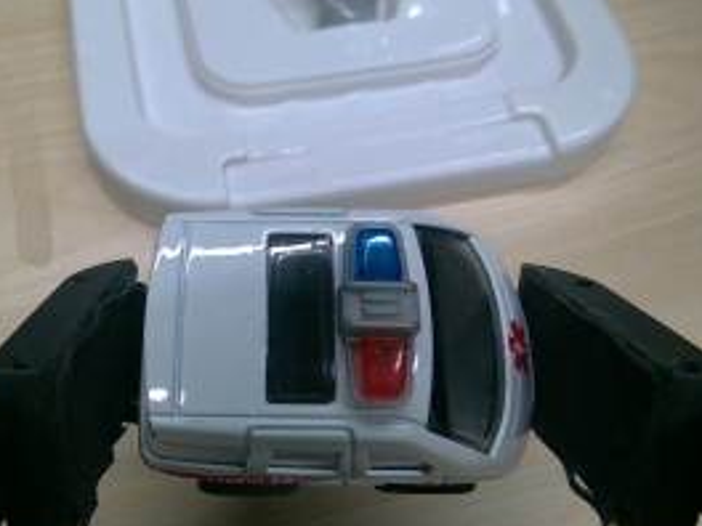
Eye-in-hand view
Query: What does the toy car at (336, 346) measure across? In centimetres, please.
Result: 5.4 centimetres
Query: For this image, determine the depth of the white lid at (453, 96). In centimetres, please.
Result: 17.4 centimetres
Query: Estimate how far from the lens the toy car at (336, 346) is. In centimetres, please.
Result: 7.8 centimetres
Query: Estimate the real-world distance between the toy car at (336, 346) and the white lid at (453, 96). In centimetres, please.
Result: 12.3 centimetres
